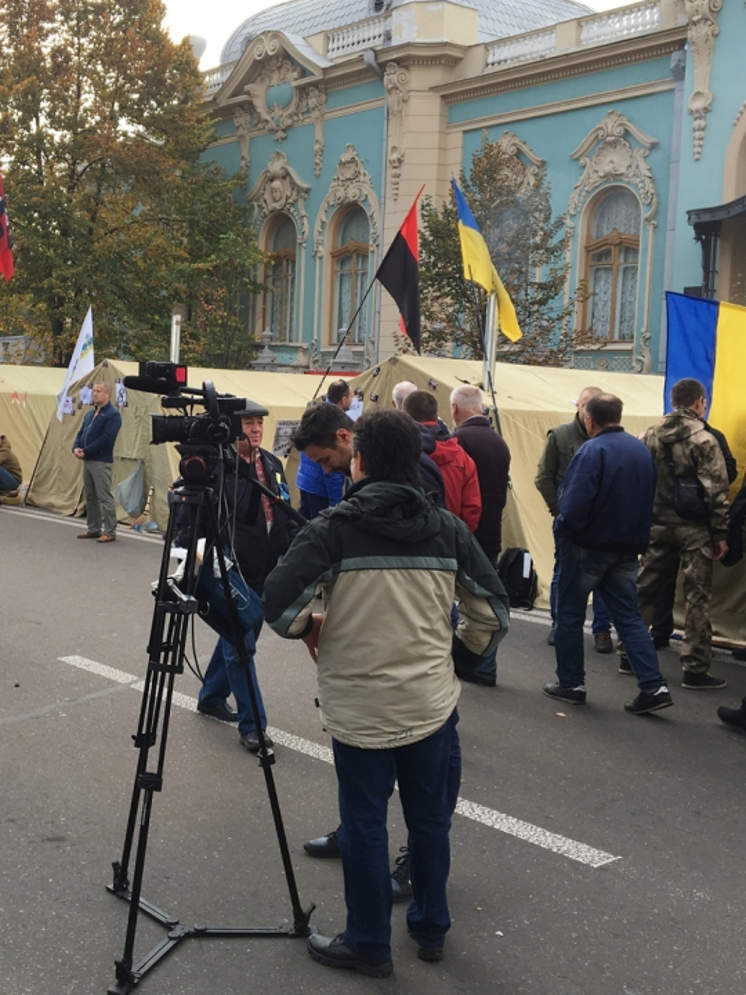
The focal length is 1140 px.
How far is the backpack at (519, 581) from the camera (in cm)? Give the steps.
Edges: (509, 547), (529, 609)
Actual span ≈ 41.5 cm
Apparent span = √((529 - 509)² + (609 - 547)²) = 65 px
Distance from the camera = focal length × actual span / apparent span = 1140 × 41.5 / 65 = 727.8 cm
